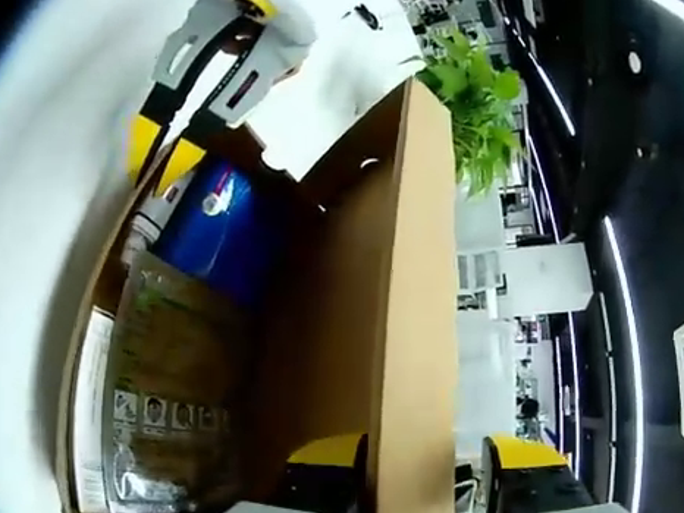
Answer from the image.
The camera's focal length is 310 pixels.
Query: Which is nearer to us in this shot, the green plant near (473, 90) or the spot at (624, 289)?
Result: the green plant near (473, 90)
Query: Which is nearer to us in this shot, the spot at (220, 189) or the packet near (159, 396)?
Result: the packet near (159, 396)
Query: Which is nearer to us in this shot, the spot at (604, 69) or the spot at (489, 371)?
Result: the spot at (489, 371)
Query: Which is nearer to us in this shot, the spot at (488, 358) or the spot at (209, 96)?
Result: the spot at (209, 96)
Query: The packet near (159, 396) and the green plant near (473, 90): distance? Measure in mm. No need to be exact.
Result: 599 mm
